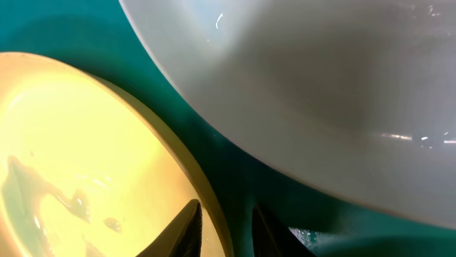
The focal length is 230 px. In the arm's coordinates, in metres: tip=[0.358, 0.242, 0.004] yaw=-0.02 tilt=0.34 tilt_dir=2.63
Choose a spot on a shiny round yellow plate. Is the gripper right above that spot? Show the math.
Shiny round yellow plate: at (102, 175)
Spot straight below the gripper: (228, 206)
Offset right in the image ≈ -0.066 m
Offset up in the image ≈ 0.005 m
Image right, in the arm's axes = (cos(yaw), sin(yaw)) = (cos(-0.02), sin(-0.02)) = (1.000, -0.020)
Image up, in the arm's axes = (-sin(yaw), cos(yaw)) = (0.020, 1.000)
Move = offset right · image right + offset up · image up = -0.066 · (1.000, -0.020) + 0.005 · (0.020, 1.000) = (-0.066, 0.006) m
Goal = tip + move = (0.358, 0.242) + (-0.066, 0.006) = (0.292, 0.248) m
Length of the move = √((-0.066)² + 0.006²) = 0.066 m
Lined up (within 0.02 m)? 0.066 ≥ 0.02, so no
